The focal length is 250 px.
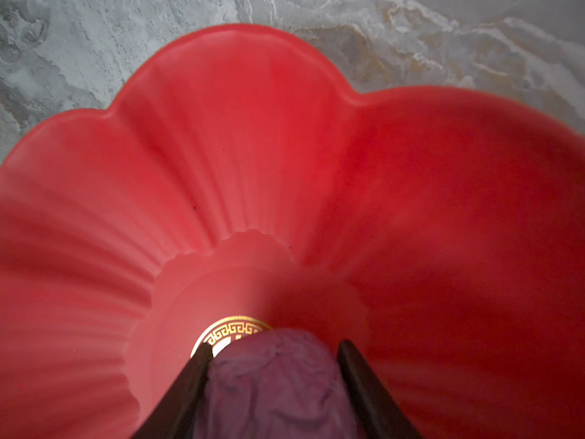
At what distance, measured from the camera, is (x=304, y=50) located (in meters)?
0.069

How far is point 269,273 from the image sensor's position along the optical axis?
118 mm

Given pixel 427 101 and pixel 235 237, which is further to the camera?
pixel 235 237

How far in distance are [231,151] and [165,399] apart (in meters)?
0.080

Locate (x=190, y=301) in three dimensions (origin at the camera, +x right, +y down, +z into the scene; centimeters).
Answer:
(-5.4, 4.0, 12.4)

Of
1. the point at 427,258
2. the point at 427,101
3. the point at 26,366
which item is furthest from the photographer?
the point at 26,366

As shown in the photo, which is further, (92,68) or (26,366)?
(92,68)

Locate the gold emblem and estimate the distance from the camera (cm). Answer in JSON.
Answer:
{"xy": [234, 326], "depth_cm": 11.9}

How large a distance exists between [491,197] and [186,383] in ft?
0.317

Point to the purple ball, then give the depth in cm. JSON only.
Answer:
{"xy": [276, 379], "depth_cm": 6.9}

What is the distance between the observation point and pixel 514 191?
64mm

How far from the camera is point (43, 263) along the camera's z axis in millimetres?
103

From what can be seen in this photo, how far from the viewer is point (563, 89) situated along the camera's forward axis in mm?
105

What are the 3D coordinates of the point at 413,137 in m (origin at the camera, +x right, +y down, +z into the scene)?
(0.032, -0.021, 0.069)

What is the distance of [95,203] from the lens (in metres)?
0.105

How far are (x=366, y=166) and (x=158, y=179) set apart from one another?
0.086 meters

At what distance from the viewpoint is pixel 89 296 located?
0.382 feet

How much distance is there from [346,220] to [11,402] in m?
0.172

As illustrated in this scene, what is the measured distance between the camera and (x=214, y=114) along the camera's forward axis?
0.090 metres
